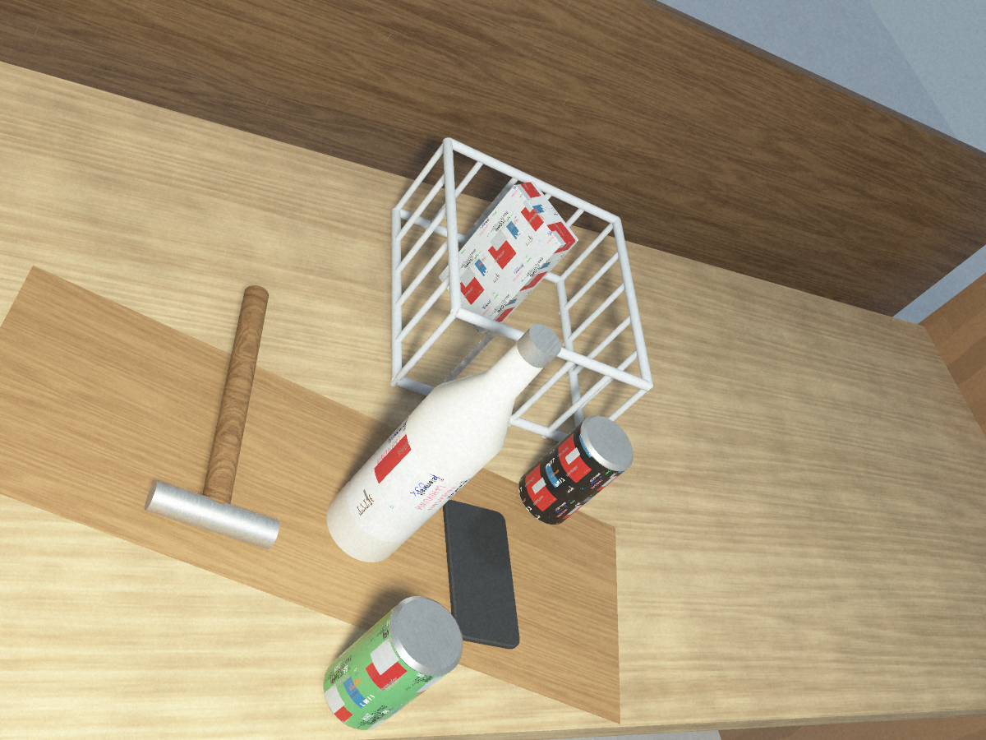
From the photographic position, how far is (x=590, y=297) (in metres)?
1.482

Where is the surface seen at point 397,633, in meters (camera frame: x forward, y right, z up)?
(0.843, -0.073, -0.200)

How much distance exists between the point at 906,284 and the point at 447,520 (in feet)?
4.186

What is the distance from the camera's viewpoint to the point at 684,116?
1531mm

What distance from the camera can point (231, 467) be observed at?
967 mm

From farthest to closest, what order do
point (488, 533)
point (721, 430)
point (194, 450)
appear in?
point (721, 430) > point (488, 533) > point (194, 450)

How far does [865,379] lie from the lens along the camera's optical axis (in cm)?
178.7

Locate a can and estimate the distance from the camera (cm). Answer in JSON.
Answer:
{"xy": [393, 663], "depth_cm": 84.4}

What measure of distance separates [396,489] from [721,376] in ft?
2.394

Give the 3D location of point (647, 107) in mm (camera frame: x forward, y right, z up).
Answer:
(1500, 210, 355)

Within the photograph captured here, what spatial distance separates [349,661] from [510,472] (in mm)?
359

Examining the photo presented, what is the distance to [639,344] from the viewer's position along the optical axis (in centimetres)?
123.7

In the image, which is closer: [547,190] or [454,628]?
[454,628]

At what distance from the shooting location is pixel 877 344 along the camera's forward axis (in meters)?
1.887

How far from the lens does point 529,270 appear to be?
123.7cm

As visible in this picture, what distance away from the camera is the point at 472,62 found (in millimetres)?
1365

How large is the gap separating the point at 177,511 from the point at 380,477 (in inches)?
6.70

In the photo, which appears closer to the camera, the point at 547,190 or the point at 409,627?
the point at 409,627
